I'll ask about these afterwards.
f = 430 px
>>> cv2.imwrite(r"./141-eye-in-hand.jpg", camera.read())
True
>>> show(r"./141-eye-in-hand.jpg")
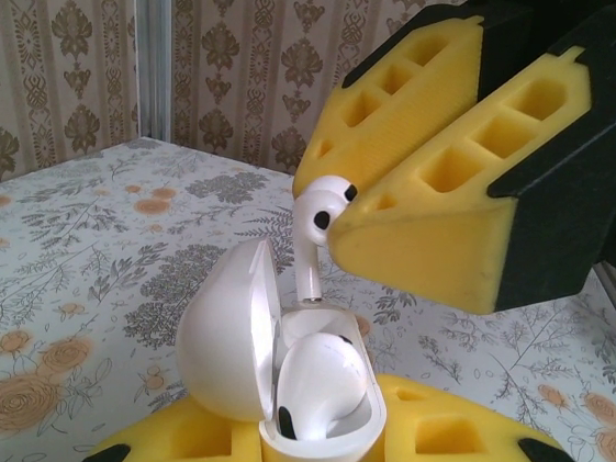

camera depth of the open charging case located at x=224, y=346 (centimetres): 6.1
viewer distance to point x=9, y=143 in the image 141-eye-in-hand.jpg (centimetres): 54.5
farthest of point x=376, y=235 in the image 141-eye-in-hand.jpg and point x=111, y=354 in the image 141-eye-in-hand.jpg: point x=111, y=354 in the image 141-eye-in-hand.jpg
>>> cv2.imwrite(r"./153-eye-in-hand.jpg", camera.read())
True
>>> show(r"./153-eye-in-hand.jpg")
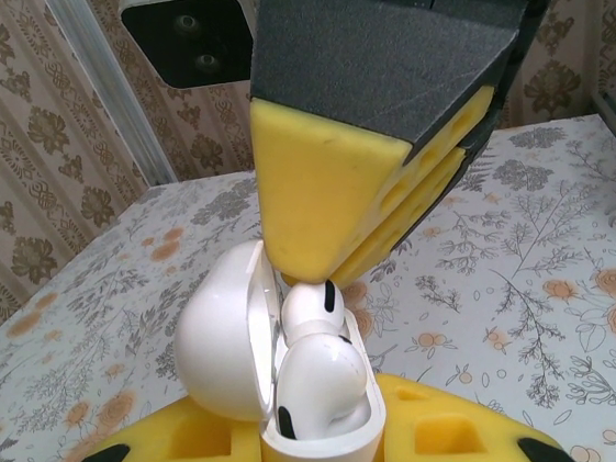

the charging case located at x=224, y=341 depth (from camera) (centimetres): 6.1
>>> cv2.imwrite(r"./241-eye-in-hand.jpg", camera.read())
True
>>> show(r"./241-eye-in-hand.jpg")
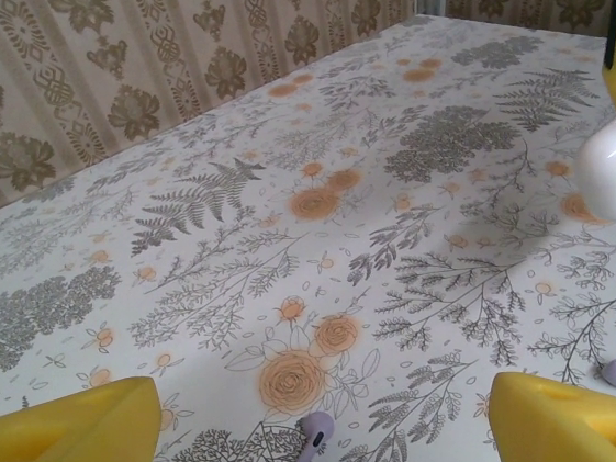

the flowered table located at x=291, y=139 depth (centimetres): 48.4
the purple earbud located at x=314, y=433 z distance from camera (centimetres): 21.6
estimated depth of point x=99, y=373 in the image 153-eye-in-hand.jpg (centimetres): 39.4
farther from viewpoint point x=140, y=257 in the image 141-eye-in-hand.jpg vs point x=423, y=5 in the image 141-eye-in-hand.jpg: point x=423, y=5 in the image 141-eye-in-hand.jpg
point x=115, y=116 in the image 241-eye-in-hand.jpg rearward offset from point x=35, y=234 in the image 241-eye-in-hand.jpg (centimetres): 12.5
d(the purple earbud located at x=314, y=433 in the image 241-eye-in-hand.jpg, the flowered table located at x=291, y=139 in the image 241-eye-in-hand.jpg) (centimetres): 33.9
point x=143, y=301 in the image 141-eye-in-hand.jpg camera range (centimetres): 35.8
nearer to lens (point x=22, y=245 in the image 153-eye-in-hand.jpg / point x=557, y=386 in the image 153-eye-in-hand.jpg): point x=557, y=386 in the image 153-eye-in-hand.jpg
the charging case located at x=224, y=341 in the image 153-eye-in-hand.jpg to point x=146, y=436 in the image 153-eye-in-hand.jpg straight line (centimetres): 2.1
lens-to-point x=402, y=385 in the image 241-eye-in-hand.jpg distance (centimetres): 24.2
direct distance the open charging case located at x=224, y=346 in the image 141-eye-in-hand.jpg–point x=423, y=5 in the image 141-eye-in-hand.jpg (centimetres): 63.2
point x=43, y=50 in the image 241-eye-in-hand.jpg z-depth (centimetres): 47.1
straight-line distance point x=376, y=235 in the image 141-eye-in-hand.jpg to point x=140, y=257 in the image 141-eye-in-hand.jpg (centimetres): 36.8
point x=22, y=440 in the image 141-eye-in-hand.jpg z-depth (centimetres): 23.7
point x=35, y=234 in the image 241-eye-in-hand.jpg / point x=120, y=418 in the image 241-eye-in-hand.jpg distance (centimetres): 41.3
